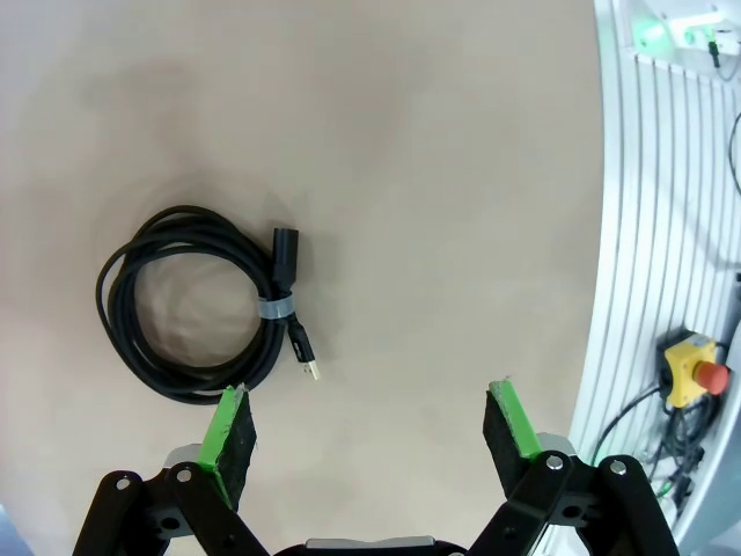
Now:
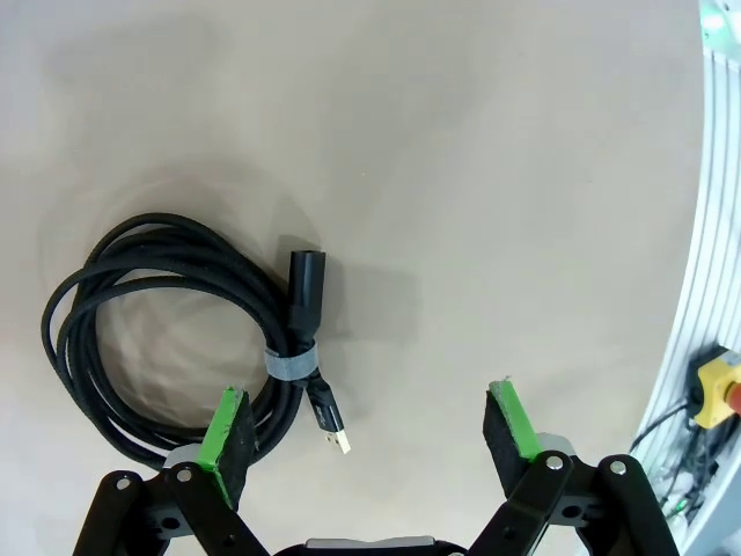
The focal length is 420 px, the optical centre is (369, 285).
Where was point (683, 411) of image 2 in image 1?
[657, 394]
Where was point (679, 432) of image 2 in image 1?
[657, 416]
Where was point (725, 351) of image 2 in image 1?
[692, 334]
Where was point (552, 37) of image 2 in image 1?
[457, 68]
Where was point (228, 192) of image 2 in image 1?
[232, 191]
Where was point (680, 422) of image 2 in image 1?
[656, 406]
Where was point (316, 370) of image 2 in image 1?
[293, 314]
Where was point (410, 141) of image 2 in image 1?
[354, 152]
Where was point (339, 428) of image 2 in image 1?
[312, 358]
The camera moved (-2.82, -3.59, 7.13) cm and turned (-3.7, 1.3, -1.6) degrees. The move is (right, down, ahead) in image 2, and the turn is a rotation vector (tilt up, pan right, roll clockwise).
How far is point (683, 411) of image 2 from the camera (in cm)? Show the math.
Match in image 1: (657, 394)
Lens distortion: too large to triangulate
Depth by eye ≈ 45.7 cm
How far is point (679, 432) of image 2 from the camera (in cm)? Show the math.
Match in image 1: (657, 416)
Lens distortion: too large to triangulate
Depth by eye ≈ 47.4 cm
